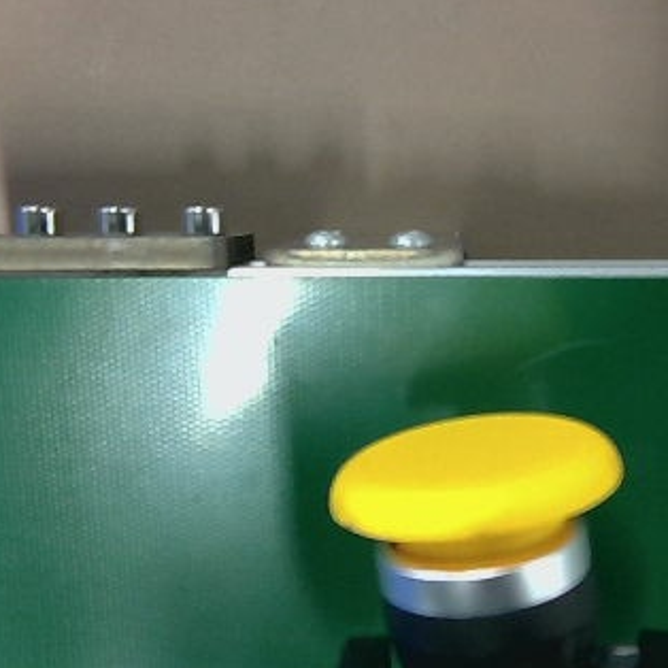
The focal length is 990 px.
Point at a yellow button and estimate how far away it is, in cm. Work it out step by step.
Location: (473, 492)
Edge pixels: (330, 509), (622, 473)
Size in the image = √((622 − 330)² + (509 − 473)²) = 294 px
Physical size ≈ 4.2 cm
Distance from the camera = focal length × physical size ÷ size in the image = 990 × 4.2 ÷ 294 = 14.1 cm
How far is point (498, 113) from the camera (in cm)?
22.8
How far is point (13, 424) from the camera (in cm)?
17.0
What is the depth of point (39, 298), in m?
0.17
